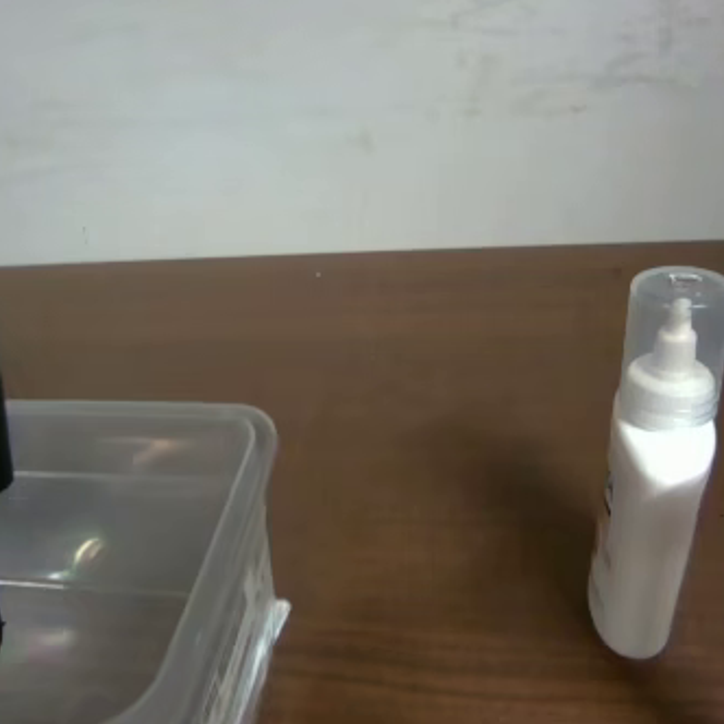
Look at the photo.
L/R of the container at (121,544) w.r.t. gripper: left
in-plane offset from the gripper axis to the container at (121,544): left 3.8 inches, down 5.6 inches
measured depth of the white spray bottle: 8.8 inches
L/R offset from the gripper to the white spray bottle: right 3.9 inches
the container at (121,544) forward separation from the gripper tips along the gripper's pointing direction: 6.9 inches
